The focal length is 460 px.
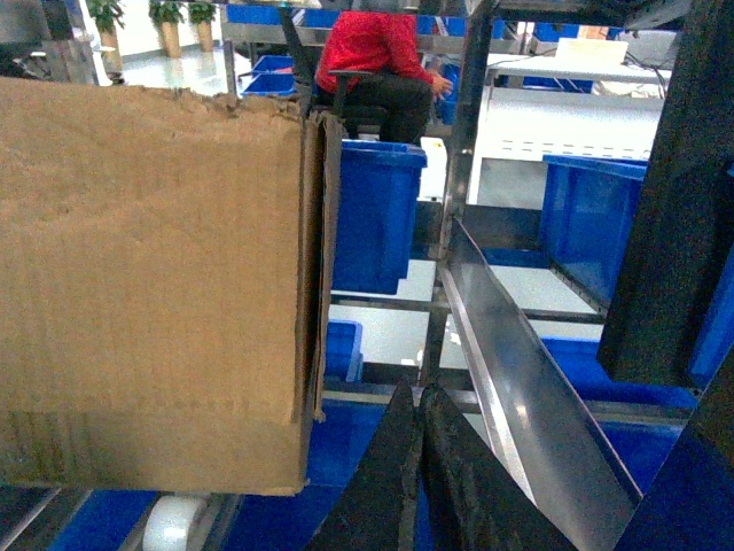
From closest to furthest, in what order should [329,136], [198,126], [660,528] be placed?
[660,528]
[198,126]
[329,136]

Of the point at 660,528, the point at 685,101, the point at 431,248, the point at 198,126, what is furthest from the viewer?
the point at 431,248

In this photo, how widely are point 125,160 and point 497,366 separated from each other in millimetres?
373

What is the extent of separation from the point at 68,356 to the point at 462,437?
0.20 meters

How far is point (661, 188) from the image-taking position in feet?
1.06

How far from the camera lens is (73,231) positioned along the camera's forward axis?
0.623ft

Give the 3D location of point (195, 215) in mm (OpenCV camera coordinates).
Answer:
(-73, -29, 189)

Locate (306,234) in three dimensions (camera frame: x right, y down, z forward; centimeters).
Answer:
(-2.8, -2.1, 19.8)

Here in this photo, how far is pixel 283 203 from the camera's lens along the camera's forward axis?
0.618 feet

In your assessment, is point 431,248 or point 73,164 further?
point 431,248

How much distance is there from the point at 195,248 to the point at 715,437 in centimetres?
19.3

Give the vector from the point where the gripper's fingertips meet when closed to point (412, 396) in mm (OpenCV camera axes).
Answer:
(-1, -1, -11)

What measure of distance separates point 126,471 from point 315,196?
0.564ft

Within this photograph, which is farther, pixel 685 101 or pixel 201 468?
pixel 685 101

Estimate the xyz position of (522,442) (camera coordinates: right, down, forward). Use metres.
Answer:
(0.117, 0.123, 0.354)

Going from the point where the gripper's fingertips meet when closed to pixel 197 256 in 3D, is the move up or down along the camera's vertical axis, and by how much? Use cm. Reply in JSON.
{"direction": "up", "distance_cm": 3.5}

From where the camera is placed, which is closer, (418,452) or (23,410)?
(418,452)

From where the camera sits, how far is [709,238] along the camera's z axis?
1.075 feet

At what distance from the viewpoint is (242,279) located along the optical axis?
19.8cm

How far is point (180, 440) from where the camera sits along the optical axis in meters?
0.23

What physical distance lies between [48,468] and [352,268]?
38.9 centimetres

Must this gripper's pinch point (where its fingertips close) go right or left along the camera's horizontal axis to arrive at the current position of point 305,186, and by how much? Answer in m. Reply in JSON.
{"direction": "left", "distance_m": 0.037}

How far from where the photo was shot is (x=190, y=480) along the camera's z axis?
0.782ft

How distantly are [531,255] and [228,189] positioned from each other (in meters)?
0.77

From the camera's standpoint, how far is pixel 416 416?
0.08 meters

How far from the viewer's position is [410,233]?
1.868ft

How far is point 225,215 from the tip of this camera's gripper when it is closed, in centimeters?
12.4
